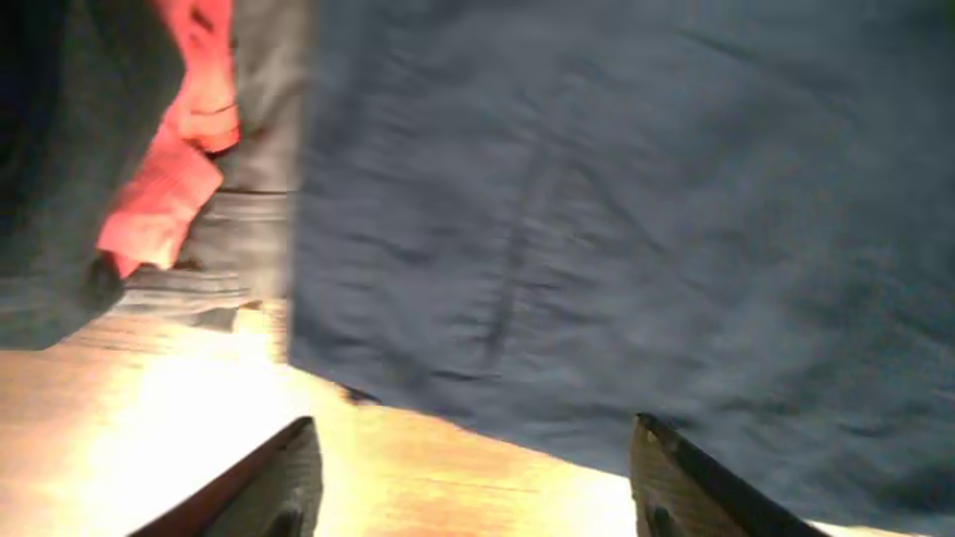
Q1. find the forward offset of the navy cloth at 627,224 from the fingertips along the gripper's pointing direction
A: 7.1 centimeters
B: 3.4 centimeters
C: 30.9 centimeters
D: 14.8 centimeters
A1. D

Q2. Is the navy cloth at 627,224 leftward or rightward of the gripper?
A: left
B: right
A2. B

